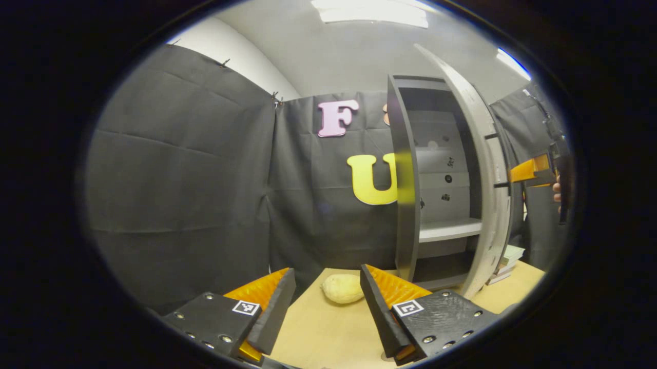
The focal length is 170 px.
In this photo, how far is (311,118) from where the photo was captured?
43.94 inches

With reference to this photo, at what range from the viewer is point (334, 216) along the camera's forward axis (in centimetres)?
95.1

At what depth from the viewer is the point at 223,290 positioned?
0.535m

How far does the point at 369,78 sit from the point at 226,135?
97.23 inches

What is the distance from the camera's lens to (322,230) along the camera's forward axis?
0.958m

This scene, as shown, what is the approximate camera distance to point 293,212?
0.999 meters

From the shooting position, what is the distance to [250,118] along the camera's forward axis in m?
0.933

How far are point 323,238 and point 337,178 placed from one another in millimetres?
420

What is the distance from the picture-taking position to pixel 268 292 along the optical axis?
9.6 cm

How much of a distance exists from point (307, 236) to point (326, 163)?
0.530m

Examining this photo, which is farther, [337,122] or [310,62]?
[310,62]

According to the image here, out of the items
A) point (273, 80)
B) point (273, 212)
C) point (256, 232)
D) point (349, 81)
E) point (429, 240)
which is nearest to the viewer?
point (429, 240)

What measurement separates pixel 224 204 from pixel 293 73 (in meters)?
2.572

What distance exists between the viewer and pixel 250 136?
0.934 metres

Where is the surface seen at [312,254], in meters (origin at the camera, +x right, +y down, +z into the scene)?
(-0.090, 0.495, 0.959)

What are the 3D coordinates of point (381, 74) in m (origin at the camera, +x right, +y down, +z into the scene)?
(0.858, -2.000, 1.897)

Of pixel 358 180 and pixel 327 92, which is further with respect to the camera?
pixel 327 92

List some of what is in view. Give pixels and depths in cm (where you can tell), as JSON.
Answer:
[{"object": "grey cabinet", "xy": [406, 179], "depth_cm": 53.5}, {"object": "white shelf", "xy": [447, 229], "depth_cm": 45.8}, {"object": "wooden table", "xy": [328, 333]}]
